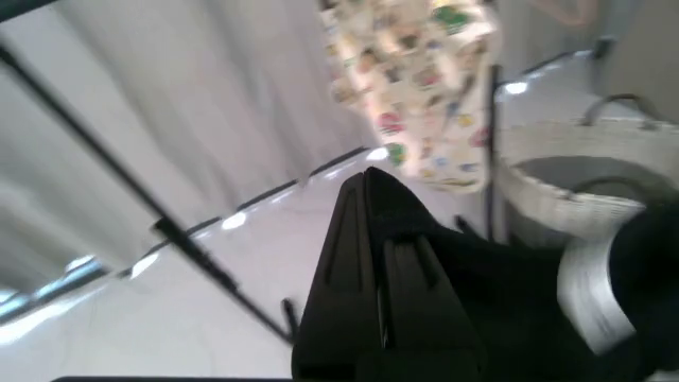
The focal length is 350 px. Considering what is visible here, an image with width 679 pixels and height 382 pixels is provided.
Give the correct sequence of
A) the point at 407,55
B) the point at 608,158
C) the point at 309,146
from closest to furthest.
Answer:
the point at 407,55 < the point at 608,158 < the point at 309,146

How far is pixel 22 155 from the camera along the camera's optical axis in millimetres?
1222

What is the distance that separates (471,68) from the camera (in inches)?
18.71

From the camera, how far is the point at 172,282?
5.008ft

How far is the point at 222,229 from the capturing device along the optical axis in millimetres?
1659

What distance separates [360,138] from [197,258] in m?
1.146

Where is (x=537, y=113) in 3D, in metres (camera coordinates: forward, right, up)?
(1.648, 0.965, 0.383)

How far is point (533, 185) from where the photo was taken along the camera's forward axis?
2.652 feet

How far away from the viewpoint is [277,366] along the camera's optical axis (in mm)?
1145

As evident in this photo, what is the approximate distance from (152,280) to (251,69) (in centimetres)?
104.1

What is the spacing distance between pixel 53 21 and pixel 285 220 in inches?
41.49

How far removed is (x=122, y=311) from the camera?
149.8 centimetres

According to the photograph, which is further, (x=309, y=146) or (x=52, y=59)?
(x=309, y=146)

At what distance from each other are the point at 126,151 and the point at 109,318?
2.446ft

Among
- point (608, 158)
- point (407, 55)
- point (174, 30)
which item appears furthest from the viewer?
point (174, 30)

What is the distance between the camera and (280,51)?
53.57 inches

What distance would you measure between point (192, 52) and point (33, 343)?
145.7cm

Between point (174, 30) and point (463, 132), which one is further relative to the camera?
point (174, 30)

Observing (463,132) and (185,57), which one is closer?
(463,132)

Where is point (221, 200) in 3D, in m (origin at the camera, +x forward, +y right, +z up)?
(1.616, -0.540, -0.035)

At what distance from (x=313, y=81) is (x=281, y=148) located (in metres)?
0.326

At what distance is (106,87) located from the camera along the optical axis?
3.914ft

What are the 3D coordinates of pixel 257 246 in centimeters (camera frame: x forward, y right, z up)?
(153.0, -35.1, -24.0)
